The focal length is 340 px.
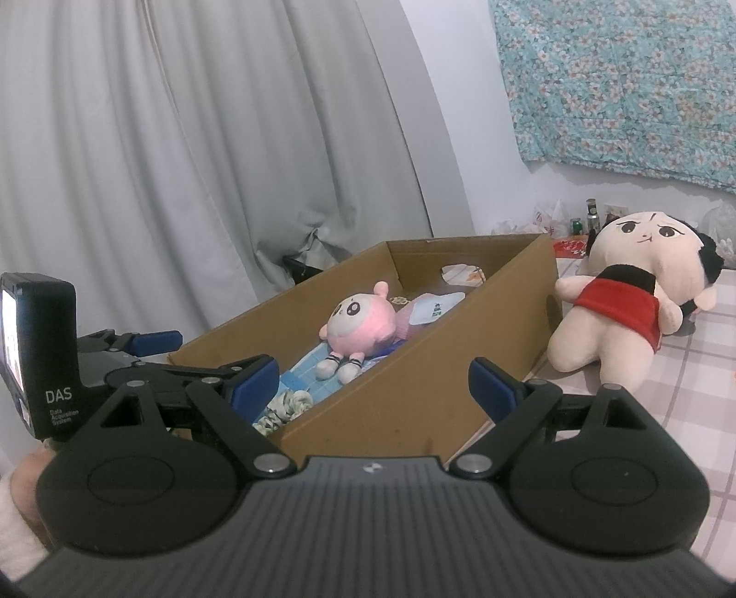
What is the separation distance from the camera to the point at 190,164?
107.6 centimetres

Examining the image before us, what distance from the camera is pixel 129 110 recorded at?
0.846 m

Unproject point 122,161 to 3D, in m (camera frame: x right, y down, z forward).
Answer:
(-0.867, -0.409, 0.867)

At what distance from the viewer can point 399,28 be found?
1.180m

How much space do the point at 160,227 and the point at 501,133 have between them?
5.242ft

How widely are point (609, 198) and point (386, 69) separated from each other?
4.132 feet

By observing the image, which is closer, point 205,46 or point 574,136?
point 205,46

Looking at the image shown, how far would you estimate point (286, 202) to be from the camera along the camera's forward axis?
145.8 cm

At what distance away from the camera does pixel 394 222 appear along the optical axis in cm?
157.2

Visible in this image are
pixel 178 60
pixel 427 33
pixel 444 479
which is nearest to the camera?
pixel 444 479

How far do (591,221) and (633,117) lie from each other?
57.6cm

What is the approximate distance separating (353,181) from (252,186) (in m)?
0.448

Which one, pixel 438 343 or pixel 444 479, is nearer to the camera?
pixel 444 479

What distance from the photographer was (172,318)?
1.074m

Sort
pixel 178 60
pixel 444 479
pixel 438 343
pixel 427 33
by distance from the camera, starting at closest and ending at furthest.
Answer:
pixel 444 479
pixel 438 343
pixel 178 60
pixel 427 33

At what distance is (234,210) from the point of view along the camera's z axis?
131.5 cm

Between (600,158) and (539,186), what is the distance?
410mm

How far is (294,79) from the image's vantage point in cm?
129.8

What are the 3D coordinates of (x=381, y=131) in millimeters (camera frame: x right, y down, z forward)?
(41, -695, 1466)

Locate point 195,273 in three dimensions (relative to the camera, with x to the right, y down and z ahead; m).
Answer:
(-0.668, -0.023, 1.138)

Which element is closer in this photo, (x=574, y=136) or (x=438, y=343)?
(x=438, y=343)

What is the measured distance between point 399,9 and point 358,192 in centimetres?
89.5

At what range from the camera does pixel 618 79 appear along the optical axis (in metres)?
0.998
